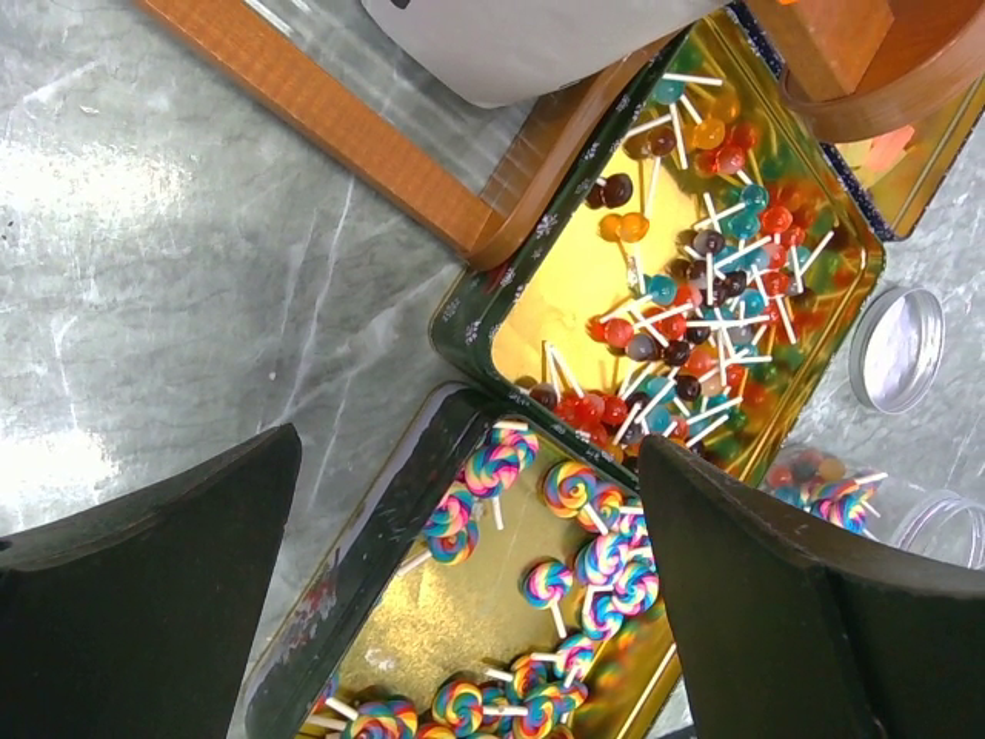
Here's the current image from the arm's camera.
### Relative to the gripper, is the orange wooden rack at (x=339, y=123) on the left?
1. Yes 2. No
1

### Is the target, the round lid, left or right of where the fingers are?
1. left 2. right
2

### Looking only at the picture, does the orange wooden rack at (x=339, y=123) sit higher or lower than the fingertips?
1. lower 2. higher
2

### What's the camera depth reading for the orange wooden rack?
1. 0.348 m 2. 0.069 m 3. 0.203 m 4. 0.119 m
3

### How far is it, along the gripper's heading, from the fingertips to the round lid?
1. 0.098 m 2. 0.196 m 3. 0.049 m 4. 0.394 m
2

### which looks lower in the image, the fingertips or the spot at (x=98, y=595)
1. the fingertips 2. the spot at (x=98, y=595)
2

